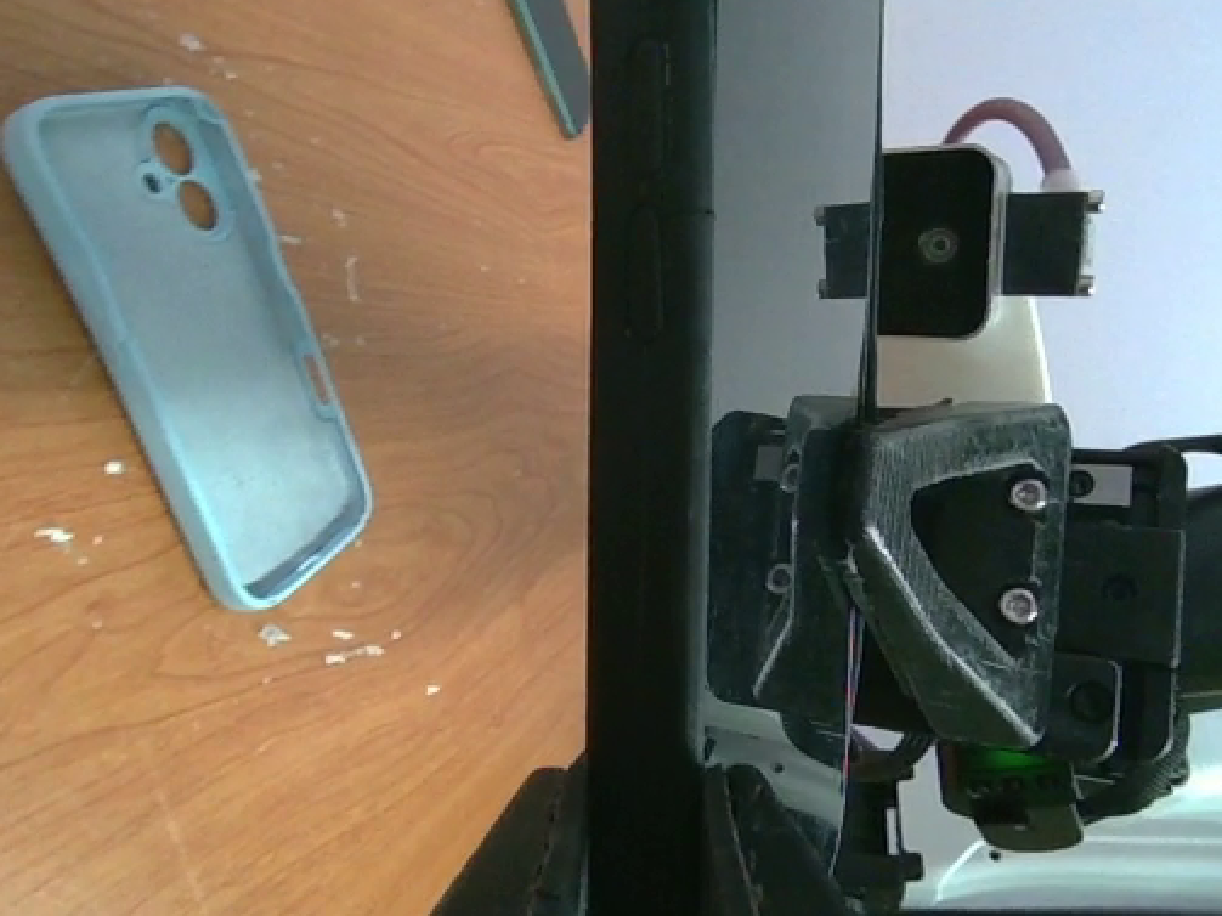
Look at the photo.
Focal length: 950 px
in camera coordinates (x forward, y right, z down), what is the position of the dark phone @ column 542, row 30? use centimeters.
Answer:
(57.3, -5.2, -27.0)
